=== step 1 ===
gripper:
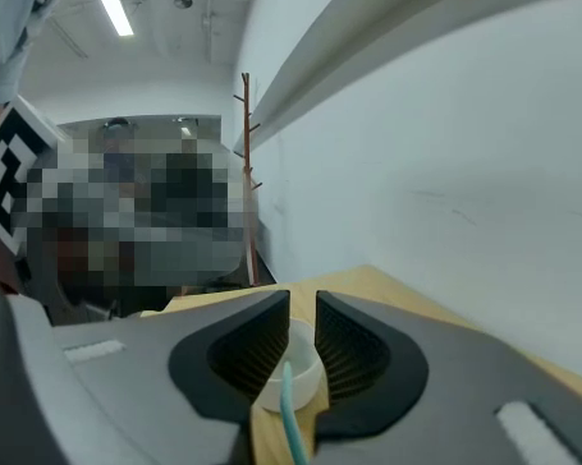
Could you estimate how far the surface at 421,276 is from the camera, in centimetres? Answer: 40.3cm.
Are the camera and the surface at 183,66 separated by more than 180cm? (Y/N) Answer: Y.
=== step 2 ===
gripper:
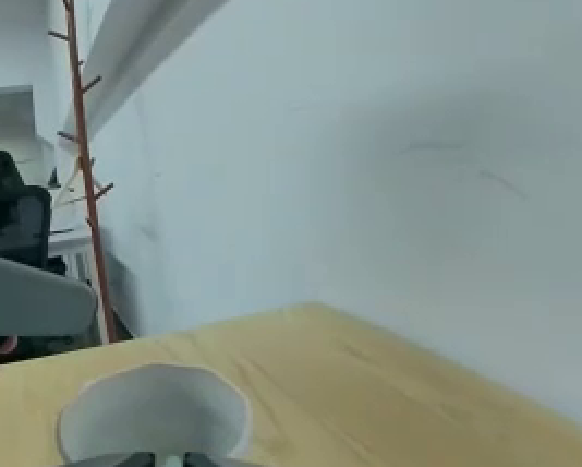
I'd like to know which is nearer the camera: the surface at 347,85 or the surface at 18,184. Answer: The surface at 347,85.
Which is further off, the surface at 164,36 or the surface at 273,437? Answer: The surface at 164,36.
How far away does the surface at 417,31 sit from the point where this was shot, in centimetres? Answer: 38.1cm.
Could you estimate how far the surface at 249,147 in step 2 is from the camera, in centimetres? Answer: 64.8cm.
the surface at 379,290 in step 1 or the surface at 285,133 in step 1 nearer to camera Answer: The surface at 379,290 in step 1.
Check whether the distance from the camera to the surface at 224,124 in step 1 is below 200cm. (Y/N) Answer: N.
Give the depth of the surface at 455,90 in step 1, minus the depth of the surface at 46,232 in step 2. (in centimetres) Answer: -72.7cm.
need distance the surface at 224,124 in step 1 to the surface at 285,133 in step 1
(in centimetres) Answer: 241.5cm.
